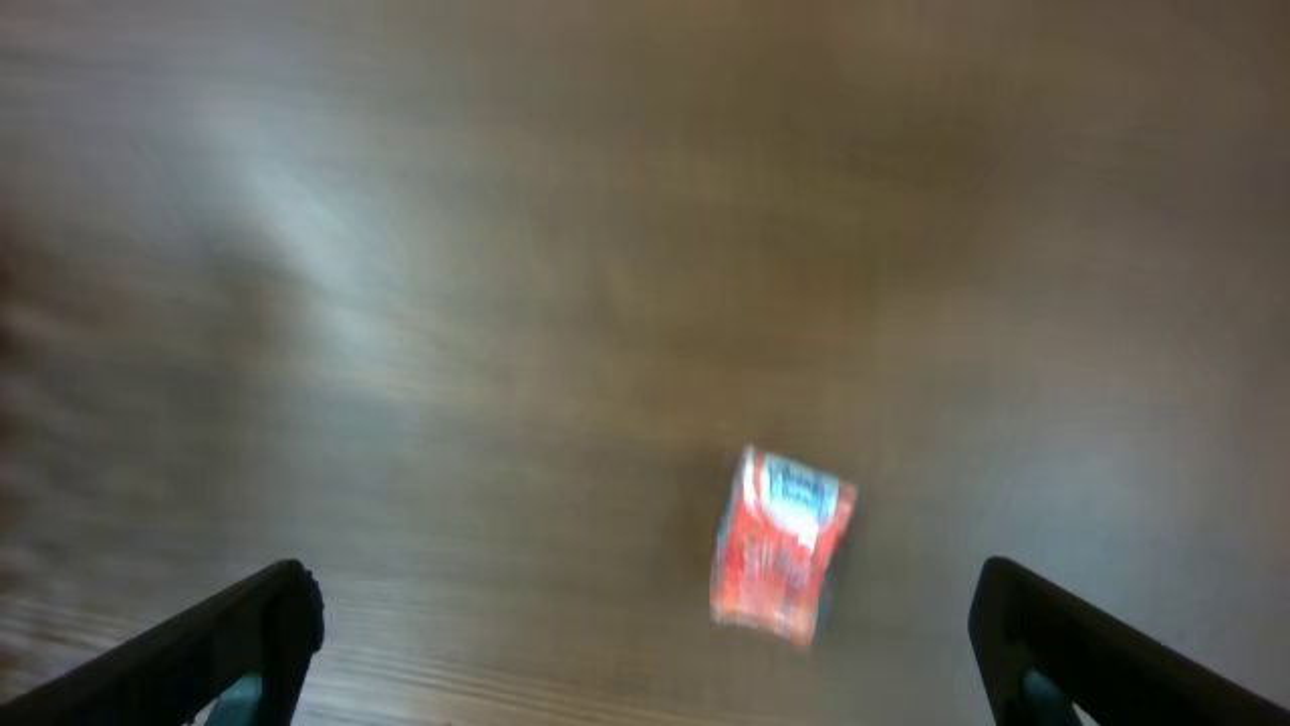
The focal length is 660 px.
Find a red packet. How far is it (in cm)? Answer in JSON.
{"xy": [787, 523], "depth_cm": 28.9}
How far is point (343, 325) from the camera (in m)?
0.307
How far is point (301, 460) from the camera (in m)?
0.306
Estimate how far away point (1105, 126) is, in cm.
32.0
